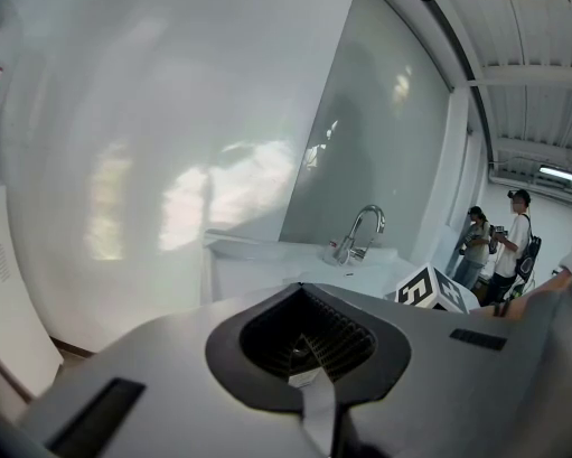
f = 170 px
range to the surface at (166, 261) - 48.5 cm
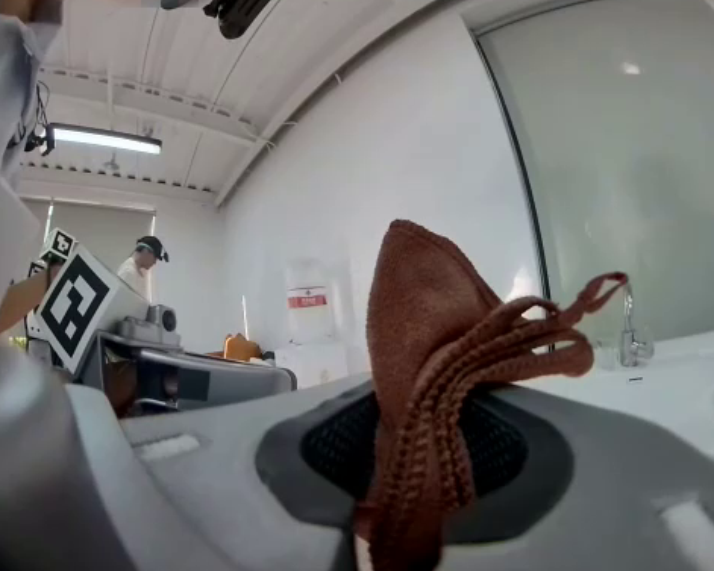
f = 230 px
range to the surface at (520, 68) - 68.8 cm
